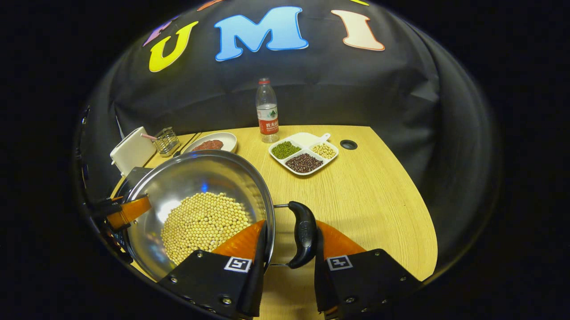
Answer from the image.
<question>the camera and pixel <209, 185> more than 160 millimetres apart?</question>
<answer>yes</answer>
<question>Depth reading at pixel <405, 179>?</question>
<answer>266 millimetres</answer>
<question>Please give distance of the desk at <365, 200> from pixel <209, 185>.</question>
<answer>303 millimetres</answer>
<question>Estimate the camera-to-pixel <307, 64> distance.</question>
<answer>369 millimetres</answer>
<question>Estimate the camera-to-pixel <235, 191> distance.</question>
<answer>218 millimetres</answer>
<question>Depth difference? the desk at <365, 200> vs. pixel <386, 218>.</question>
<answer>43 millimetres</answer>
